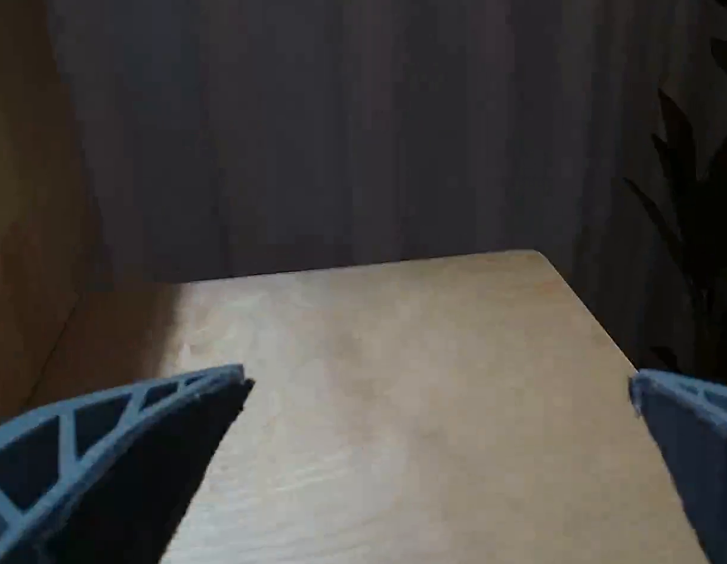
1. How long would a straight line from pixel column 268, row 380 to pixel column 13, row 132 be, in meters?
approximately 0.256 m
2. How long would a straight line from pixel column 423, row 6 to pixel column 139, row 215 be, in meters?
approximately 0.647 m
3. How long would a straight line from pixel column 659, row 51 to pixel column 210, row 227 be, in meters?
approximately 0.936 m
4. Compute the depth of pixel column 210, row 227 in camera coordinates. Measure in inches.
approximately 44.5 in
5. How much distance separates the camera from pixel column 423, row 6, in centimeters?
approximately 94.2 cm
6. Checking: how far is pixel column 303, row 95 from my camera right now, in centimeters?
approximately 101.4 cm
